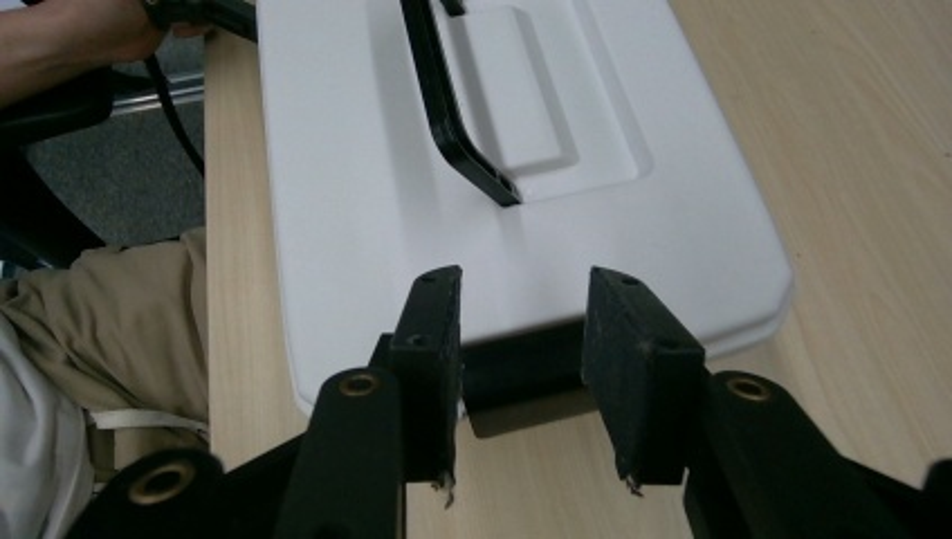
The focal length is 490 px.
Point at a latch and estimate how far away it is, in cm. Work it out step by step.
Pixel: (522, 376)
Edges: (516, 332), (532, 398)
Span in pixels = √((532 - 516)² + (398 - 332)²) = 68 px
Physical span ≈ 2.1 cm
Depth = focal length · physical span / span in pixels = 490 · 2.1 / 68 = 15.1 cm
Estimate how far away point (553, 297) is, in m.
0.161
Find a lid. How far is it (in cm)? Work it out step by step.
Pixel: (371, 169)
Edges: (273, 208), (738, 146)
Span in pixels = √((738 - 273)² + (208 - 146)²) = 469 px
Physical span ≈ 17.2 cm
Depth = focal length · physical span / span in pixels = 490 · 17.2 / 469 = 18.0 cm
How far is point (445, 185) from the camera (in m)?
0.177
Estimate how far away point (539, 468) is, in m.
0.280
